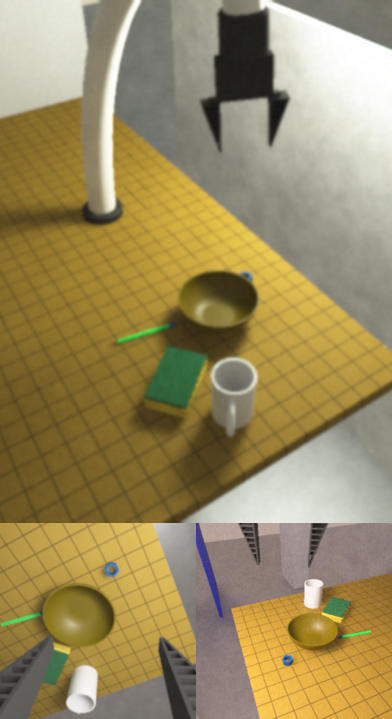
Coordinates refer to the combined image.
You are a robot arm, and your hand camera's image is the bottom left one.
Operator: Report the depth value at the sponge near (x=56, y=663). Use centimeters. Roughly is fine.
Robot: That's 51 centimeters.
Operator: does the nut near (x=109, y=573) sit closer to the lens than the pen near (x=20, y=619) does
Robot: yes
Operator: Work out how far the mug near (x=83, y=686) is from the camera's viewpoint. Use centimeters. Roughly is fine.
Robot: Maybe 49 centimeters.
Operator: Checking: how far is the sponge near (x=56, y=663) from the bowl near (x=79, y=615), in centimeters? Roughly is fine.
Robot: Around 13 centimeters.
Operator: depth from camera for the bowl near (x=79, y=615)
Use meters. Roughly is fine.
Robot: Its depth is about 0.47 meters.
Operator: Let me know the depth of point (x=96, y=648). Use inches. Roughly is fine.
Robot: Maybe 20 inches.
